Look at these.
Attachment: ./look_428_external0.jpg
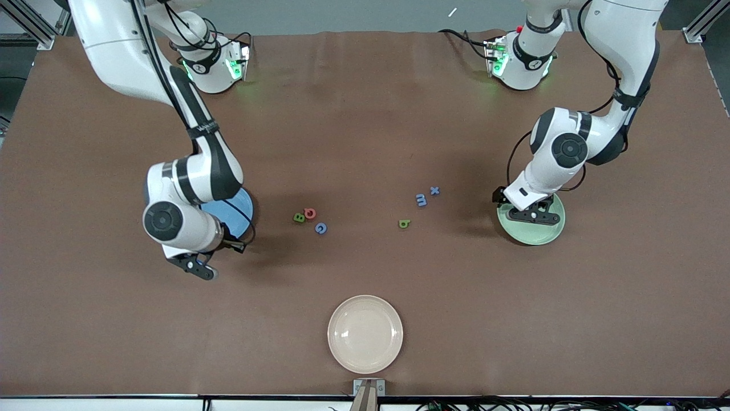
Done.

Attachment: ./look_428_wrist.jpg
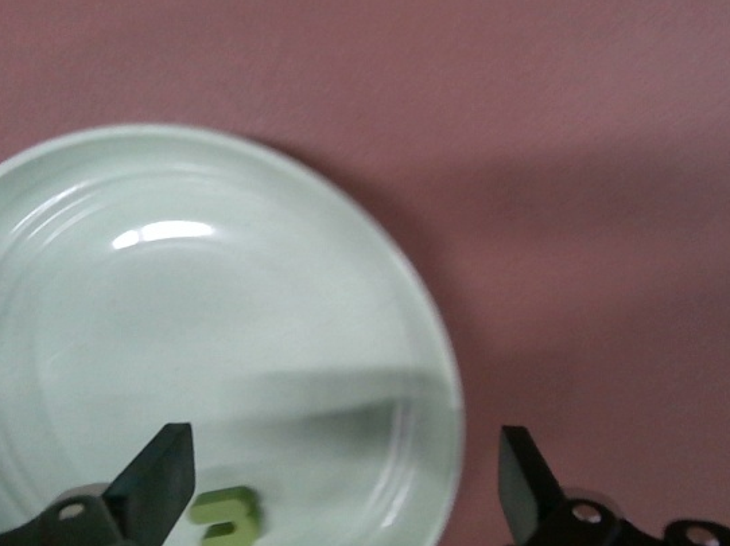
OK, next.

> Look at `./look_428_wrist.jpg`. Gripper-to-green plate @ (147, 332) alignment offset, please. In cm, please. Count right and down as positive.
[-7.5, -3.2]
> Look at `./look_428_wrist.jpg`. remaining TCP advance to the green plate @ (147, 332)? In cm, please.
2.9
